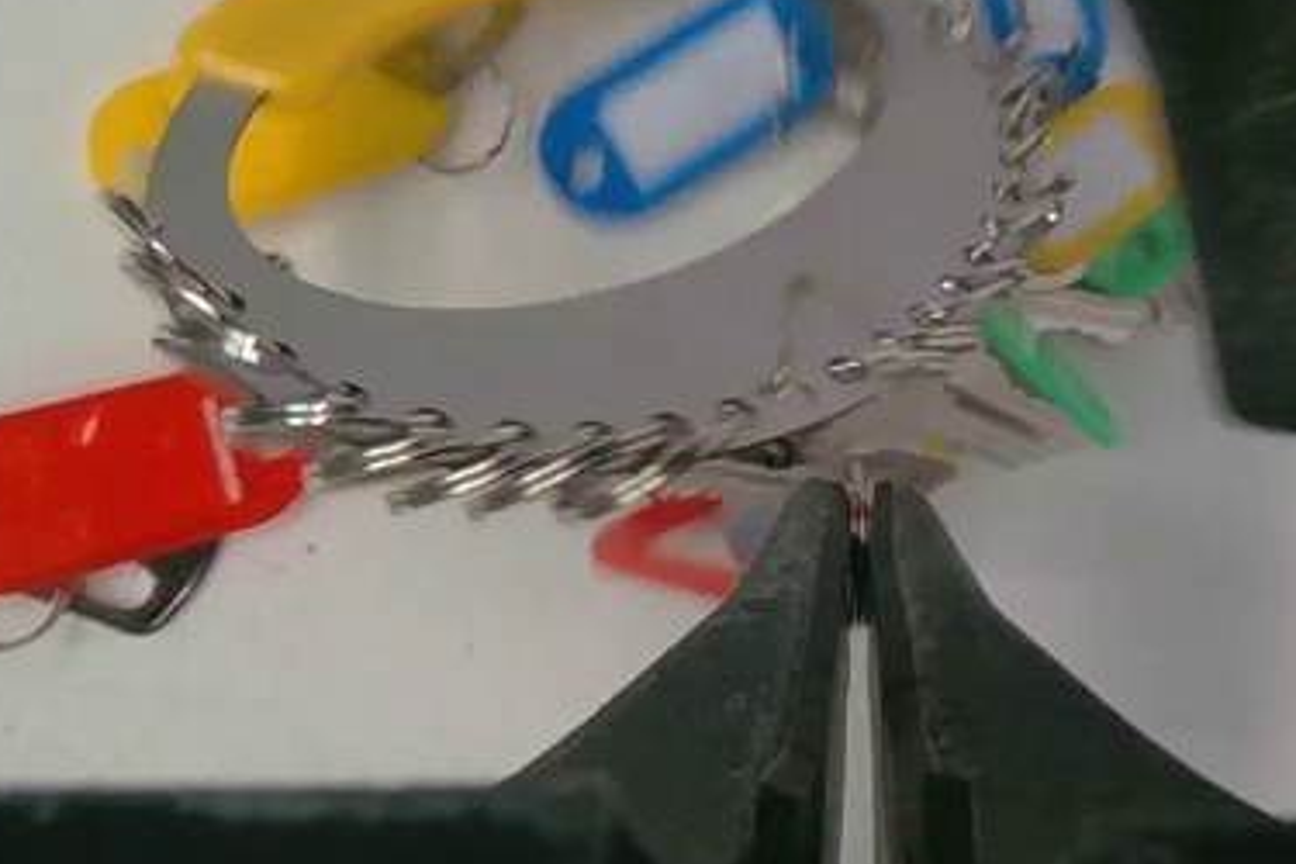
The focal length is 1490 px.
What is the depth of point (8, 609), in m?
0.188
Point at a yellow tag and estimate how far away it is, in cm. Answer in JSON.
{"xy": [1111, 129], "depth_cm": 25.6}
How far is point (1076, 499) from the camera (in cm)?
26.1
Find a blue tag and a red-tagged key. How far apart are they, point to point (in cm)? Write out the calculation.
Blue tag: at (713, 88), depth ≈ 22.5 cm
Red-tagged key: at (60, 492), depth ≈ 18.6 cm
Offset across the image ≈ 9.7 cm
Depth offset = 22.5 - 18.6 = 3.9 cm
Total distance = √(offset across the image² + depth offset²) = √(9.7² + 3.9²) = 10.5 cm
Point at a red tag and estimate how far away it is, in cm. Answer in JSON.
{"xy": [682, 571], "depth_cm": 22.6}
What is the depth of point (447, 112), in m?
0.213
